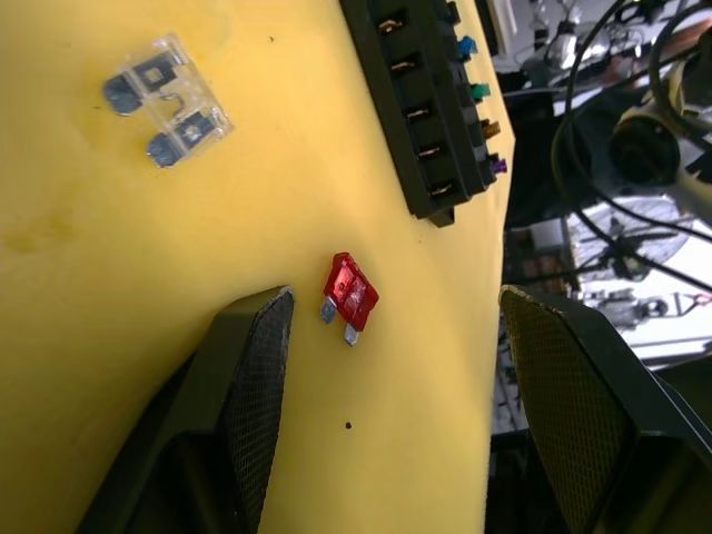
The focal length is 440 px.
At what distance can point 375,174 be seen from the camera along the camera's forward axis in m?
0.155

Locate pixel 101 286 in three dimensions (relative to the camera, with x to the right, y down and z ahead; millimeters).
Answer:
(-38, 4, 66)

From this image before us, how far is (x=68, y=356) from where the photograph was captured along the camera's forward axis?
60 millimetres

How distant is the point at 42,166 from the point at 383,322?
96 mm

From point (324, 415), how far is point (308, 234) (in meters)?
0.044

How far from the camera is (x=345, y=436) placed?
10.5cm

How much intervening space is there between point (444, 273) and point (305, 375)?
0.374 ft

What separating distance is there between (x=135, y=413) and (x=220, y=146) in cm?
5.4

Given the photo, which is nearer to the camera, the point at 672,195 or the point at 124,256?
the point at 124,256

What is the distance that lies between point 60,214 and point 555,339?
3.14 inches

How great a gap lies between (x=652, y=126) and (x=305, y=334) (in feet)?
1.133

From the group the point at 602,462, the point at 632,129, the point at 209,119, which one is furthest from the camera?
the point at 632,129

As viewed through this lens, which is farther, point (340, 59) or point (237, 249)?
point (340, 59)

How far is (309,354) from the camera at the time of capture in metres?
0.101

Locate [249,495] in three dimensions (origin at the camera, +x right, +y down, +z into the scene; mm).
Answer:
(-15, 35, 64)

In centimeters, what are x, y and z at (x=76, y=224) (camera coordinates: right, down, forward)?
(-4.1, -0.5, 6.4)

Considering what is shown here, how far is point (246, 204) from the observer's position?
0.094m

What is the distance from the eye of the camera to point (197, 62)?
0.090m

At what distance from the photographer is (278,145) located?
0.108 metres

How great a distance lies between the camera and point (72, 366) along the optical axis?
0.198 ft

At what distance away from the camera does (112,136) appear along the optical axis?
0.071 meters

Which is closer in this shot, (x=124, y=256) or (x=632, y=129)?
(x=124, y=256)

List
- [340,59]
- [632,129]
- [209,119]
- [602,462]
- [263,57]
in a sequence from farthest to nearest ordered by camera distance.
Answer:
[632,129] > [340,59] > [263,57] > [209,119] > [602,462]
